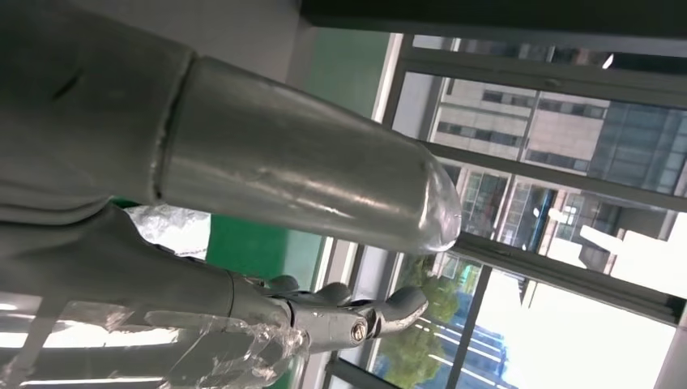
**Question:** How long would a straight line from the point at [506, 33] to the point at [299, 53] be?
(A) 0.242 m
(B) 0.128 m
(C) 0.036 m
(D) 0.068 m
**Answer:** (A) 0.242 m

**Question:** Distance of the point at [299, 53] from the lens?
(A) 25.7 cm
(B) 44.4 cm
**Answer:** (B) 44.4 cm

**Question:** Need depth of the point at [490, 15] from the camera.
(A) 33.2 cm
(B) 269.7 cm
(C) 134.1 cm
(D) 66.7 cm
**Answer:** (A) 33.2 cm

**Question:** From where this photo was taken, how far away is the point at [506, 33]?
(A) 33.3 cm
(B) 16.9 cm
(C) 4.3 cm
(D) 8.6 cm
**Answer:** (A) 33.3 cm

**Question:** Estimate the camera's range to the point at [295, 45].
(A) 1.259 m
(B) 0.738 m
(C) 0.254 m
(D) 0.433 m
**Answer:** (D) 0.433 m

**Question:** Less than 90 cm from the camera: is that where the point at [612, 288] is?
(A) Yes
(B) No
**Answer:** (B) No

